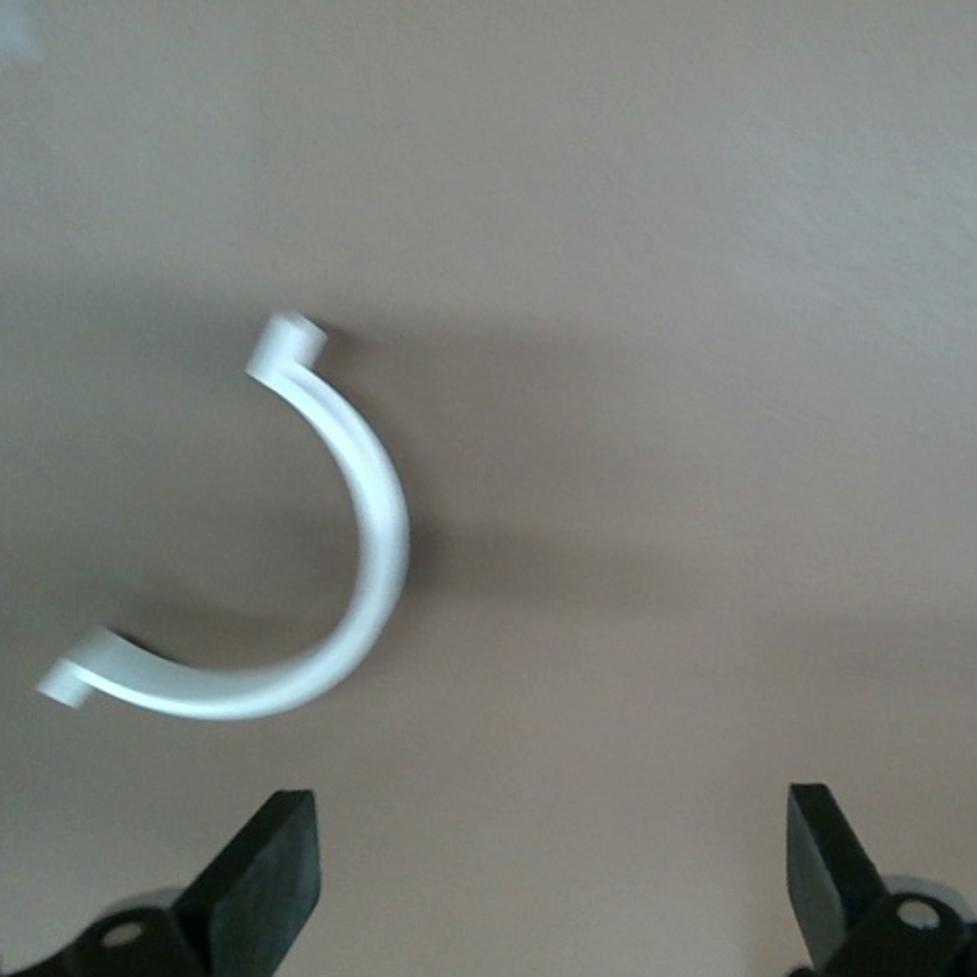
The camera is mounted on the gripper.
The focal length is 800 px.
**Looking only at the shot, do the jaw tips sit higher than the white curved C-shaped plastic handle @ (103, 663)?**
no

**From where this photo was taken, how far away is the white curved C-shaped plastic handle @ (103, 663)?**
about 13.5 inches

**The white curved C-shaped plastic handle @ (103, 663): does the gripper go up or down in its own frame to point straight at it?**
down

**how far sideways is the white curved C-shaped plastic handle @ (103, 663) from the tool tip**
left 8.2 inches

